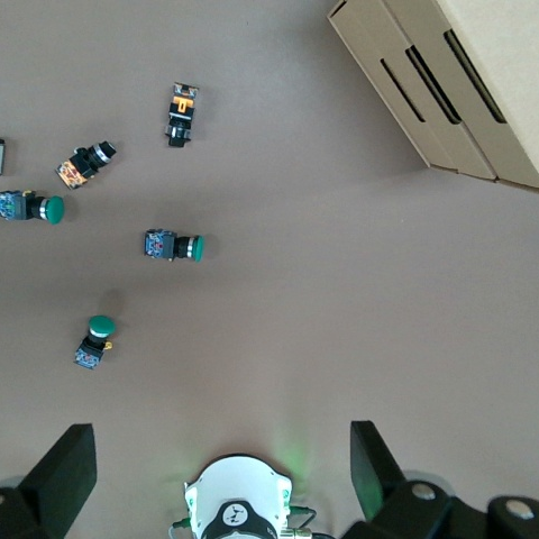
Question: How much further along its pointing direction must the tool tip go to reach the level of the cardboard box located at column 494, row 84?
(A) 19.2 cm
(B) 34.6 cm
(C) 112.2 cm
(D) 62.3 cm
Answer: (A)

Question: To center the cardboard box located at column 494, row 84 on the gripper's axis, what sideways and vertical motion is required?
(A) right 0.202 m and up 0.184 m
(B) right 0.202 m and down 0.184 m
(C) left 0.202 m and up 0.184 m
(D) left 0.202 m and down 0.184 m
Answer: (A)

